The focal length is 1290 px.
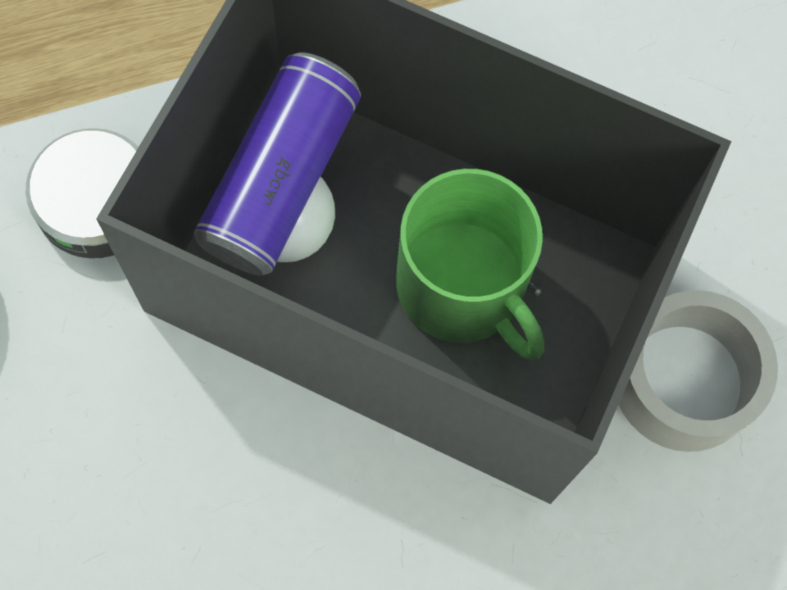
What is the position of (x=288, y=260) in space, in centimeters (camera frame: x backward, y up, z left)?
(-84.7, 2.3, 6.9)

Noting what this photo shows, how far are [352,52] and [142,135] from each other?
6.88 inches

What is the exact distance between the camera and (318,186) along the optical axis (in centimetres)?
83.7

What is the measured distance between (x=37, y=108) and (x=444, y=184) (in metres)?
1.248

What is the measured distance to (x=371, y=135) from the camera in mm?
911

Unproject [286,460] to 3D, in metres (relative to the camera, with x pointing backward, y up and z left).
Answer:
(-0.840, -0.108, 0.070)

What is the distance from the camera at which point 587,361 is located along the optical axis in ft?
2.833

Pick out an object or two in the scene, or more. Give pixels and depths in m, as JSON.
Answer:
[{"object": "mug", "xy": [470, 257], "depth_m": 0.875}]

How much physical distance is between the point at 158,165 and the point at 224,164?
129 mm

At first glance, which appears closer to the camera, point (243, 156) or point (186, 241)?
point (243, 156)

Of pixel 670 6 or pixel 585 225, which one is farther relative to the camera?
pixel 670 6

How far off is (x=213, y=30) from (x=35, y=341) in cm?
25.5

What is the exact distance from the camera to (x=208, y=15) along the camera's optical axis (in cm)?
196.3

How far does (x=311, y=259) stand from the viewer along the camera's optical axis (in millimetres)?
881

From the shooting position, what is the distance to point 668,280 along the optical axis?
2.315 ft

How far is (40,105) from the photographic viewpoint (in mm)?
1908

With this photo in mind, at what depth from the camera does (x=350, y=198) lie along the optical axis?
895mm

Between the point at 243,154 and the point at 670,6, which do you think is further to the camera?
the point at 670,6
